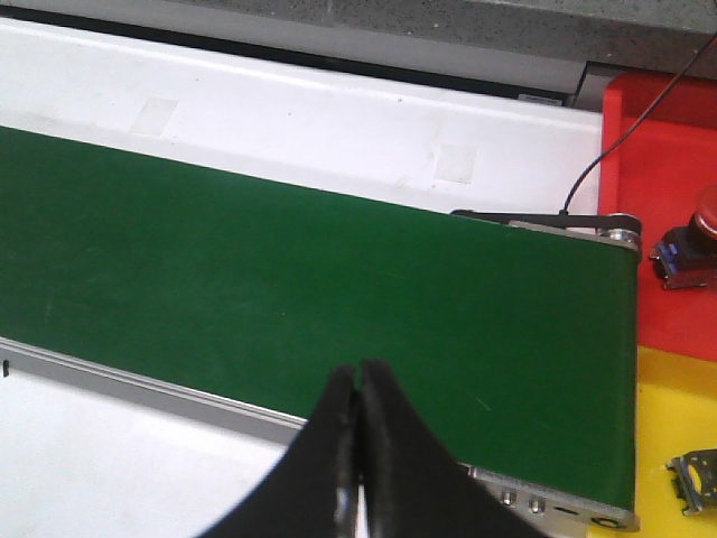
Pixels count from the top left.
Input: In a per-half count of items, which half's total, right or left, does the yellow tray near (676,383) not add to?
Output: Left.
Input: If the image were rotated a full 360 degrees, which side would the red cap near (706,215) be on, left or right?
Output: Right.
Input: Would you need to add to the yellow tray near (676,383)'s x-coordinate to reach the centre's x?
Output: No.
